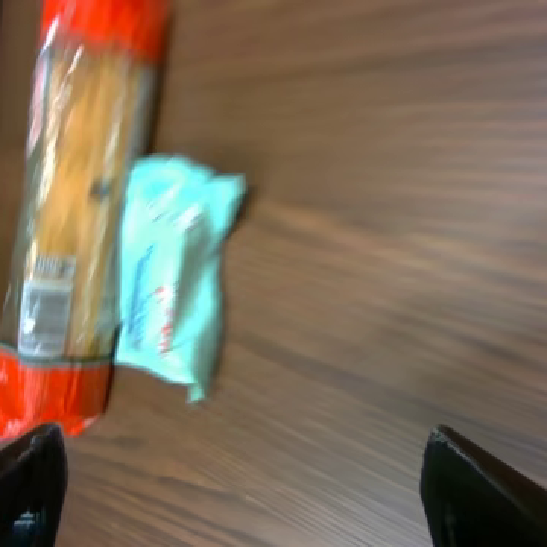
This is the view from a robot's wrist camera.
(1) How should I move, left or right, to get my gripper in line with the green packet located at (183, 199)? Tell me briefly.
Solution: Going by the photo, left.
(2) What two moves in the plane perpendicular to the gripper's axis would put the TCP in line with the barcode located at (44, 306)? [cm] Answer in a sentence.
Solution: Move the gripper 11.3 cm to the left and 6.3 cm down.
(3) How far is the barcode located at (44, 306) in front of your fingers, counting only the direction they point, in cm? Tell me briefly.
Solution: 17.3 cm in the pointing direction.
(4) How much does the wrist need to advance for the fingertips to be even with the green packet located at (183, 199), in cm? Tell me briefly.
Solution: 17.7 cm from the fingertips.
